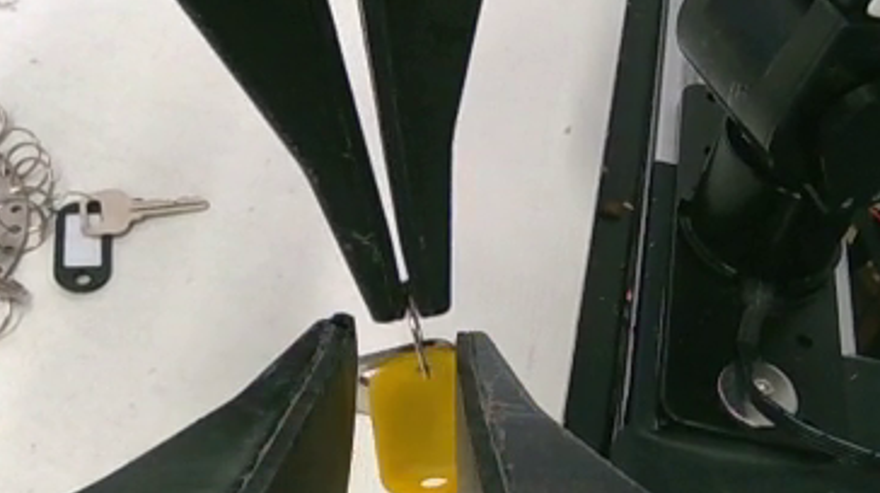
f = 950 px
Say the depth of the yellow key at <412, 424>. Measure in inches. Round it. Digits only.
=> 7
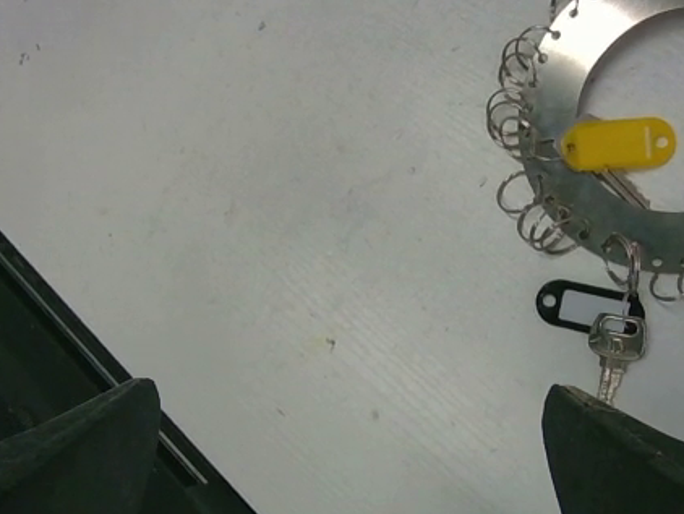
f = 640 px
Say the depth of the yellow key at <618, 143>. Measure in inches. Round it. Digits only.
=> 11
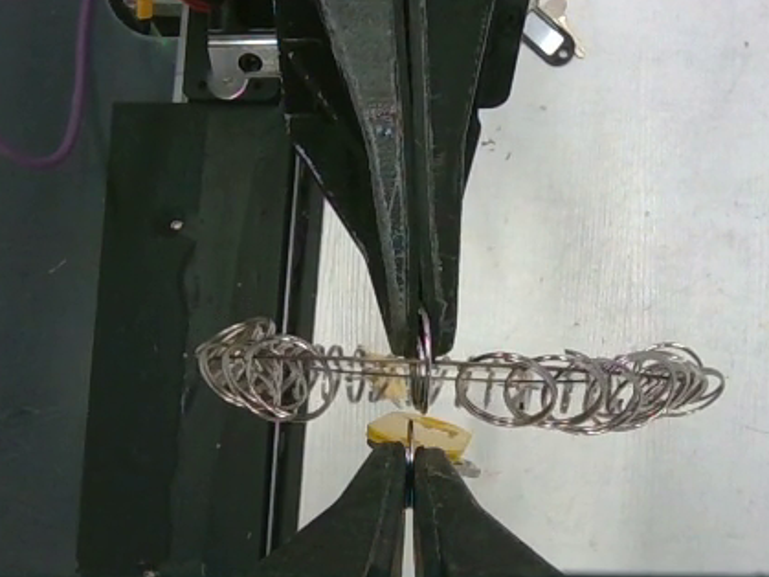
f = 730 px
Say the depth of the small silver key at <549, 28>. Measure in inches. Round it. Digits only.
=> 19
